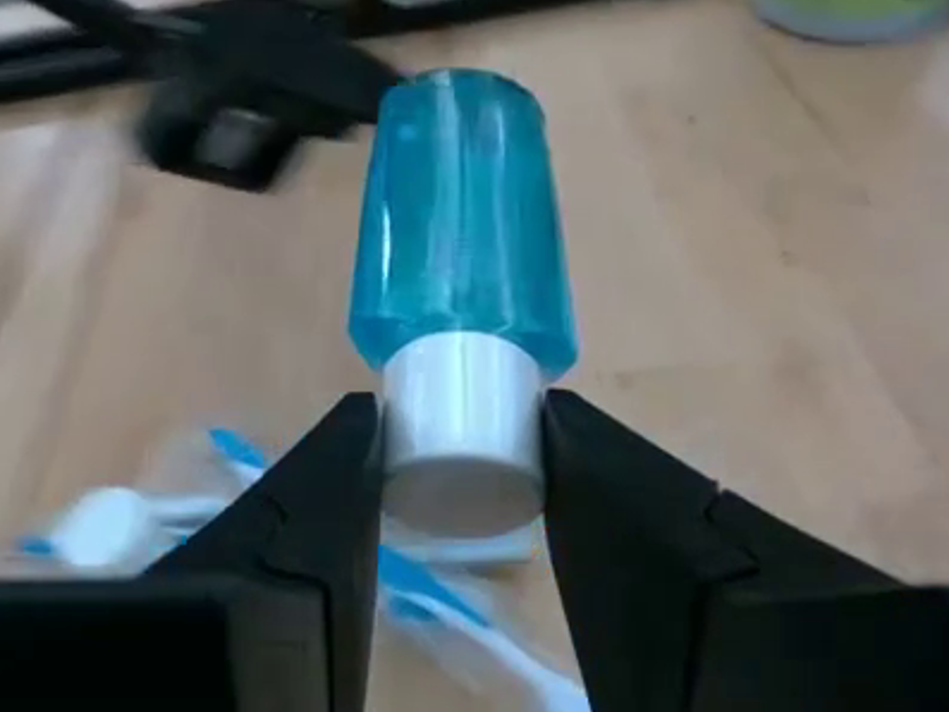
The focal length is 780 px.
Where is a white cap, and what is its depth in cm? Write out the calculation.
Location: (460, 378)
Opposite edges: (462, 333), (462, 536)
Apparent size = 536 − 333 = 203 px
Physical size ≈ 2.8 cm
Depth = focal length × physical size ÷ apparent size = 780 × 2.8 ÷ 203 = 10.8 cm
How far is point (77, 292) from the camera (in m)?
0.393
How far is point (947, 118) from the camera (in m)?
0.372
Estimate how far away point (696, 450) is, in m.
0.272
